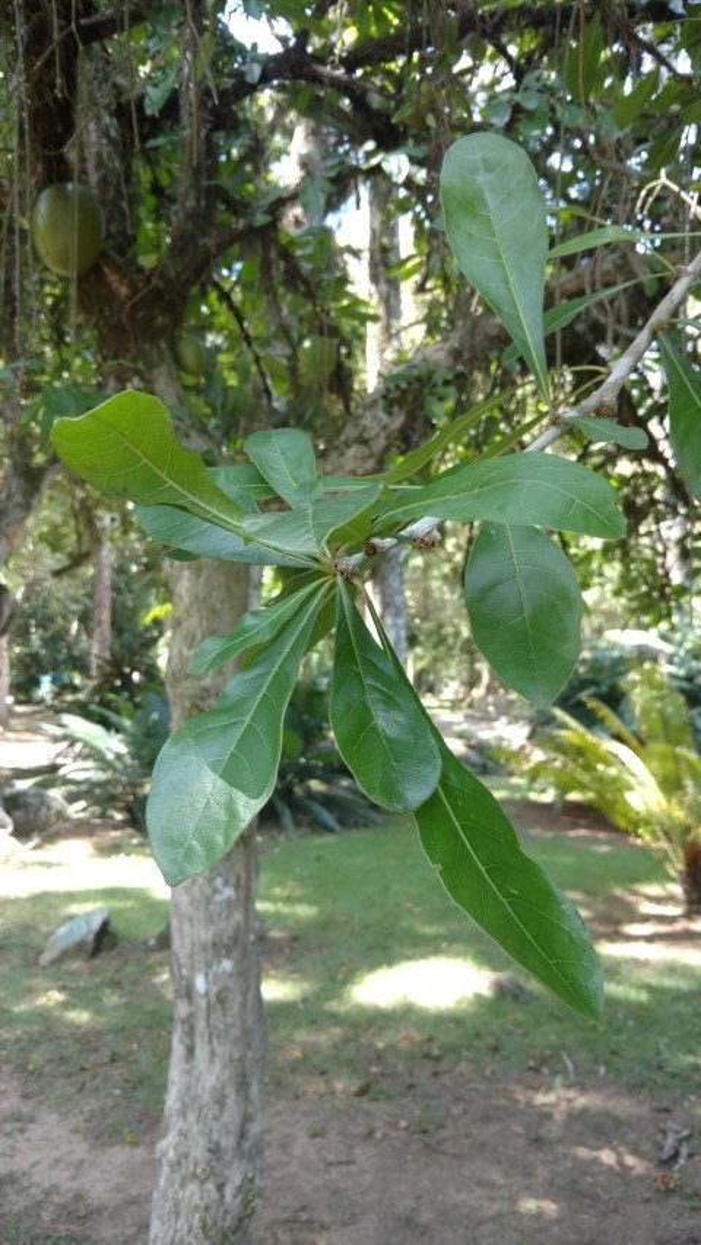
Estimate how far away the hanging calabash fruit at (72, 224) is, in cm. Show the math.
Opposite edges: (68, 182), (68, 277)
Physical size ≈ 22.2 cm
Size in pixels = 277 - 182 = 95 px
Focal length ≈ 990 px
Depth = focal length × physical size / size in pixels = 990 × 22.2 / 95 = 231.3 cm
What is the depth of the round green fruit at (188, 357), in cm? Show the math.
Opposite edges: (187, 332), (193, 376)
Physical size ≈ 12.4 cm
Size in pixels = √((193 - 187)² + (376 - 332)²) = 44 px
Depth = focal length × physical size / size in pixels = 990 × 12.4 / 44 = 279.0 cm
